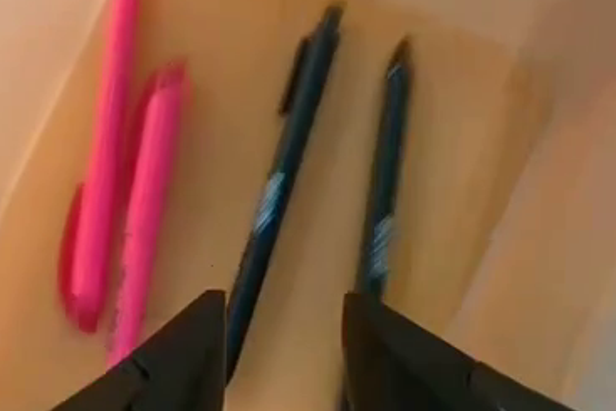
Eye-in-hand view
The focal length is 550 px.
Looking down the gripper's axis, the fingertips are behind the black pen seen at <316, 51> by 102 mm.
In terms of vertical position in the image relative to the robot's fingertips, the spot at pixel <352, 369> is further down.
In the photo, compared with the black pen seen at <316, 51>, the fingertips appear lower.
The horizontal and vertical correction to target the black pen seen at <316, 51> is 15 mm right and 48 mm up.
